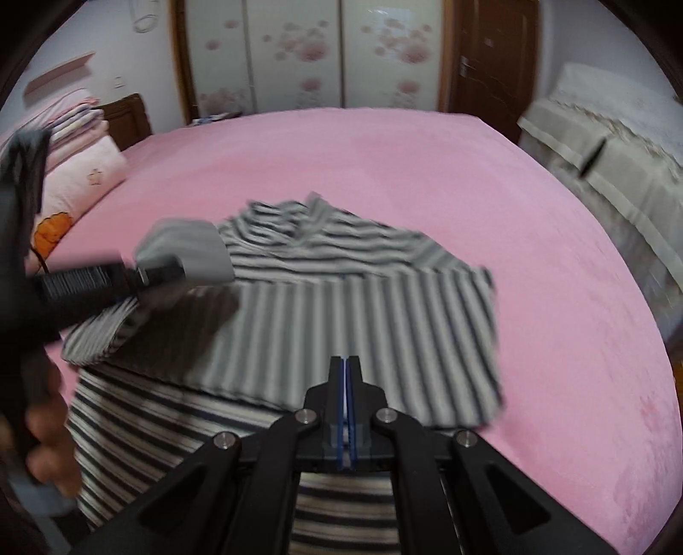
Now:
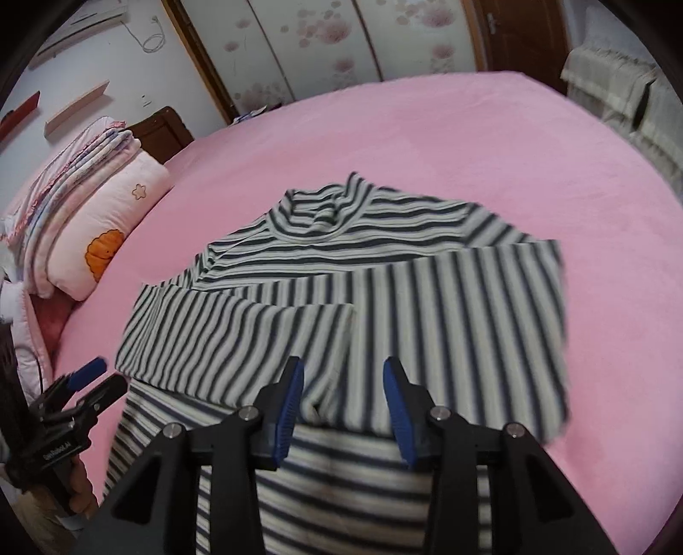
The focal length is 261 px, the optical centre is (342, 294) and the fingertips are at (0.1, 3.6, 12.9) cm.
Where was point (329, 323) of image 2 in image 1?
[291, 324]
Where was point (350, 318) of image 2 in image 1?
[311, 322]
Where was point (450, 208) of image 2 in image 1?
[399, 235]
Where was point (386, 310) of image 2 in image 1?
[344, 317]
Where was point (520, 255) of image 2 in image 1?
[458, 279]
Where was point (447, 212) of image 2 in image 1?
[397, 238]
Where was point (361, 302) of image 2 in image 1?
[321, 309]
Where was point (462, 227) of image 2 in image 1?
[409, 252]
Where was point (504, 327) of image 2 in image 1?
[445, 337]
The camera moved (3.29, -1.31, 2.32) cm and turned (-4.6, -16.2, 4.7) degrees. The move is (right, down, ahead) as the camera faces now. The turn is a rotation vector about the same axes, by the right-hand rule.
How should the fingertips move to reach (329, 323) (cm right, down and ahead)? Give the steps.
In image 1: (291, 324)
Lens distortion: small
Corrected for the turn = (291, 324) rotated by (4.6, 16.2, -4.7) degrees = (367, 304)
Disparity in x = 367 - 329 = 38 px
Pixels from centre = 367 - 342 = 25 px
Depth = (focal length * move right - pixels from centre * move ahead) / disparity = (261 * 3.29 - 25 * 2.32) / 38 = (858.69 - 58) / 38 = 800.69 / 38 = 21.1 cm
Right of the camera = (x - centre x) * depth / focal length = (329 - 342) * 21.1 / 261 = -1.1 cm
Down from the camera = (y - centre y) * depth / focal length = (323 - 294) * 21.1 / 261 = 2.3 cm
From the fingertips = (right, down, depth) - fingertips = (-1.1, 2.3, 21.1) - (0.1, 3.6, 12.9) = (-1.2, -1.3, 8.2) cm
Would the fingertips close on that exact spot? no
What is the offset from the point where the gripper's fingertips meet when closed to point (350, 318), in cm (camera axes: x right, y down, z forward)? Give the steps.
In image 1: (311, 322)
Lens distortion: small
Corrected for the turn = (311, 322) rotated by (4.6, 16.2, -4.7) degrees = (387, 300)
Disparity in x = 387 - 350 = 37 px
Pixels from centre = 387 - 342 = 45 px
Depth = (focal length * move right - pixels from centre * move ahead) / disparity = (261 * 3.29 - 45 * 2.32) / 37 = (858.69 - 104.4) / 37 = 754.29 / 37 = 20.4 cm
Right of the camera = (x - centre x) * depth / focal length = (350 - 342) * 20.4 / 261 = 0.6 cm
Down from the camera = (y - centre y) * depth / focal length = (318 - 294) * 20.4 / 261 = 1.9 cm
From the fingertips = (right, down, depth) - fingertips = (0.6, 1.9, 20.4) - (0.1, 3.6, 12.9) = (0.5, -1.7, 7.5) cm
Would the fingertips close on that exact spot? no
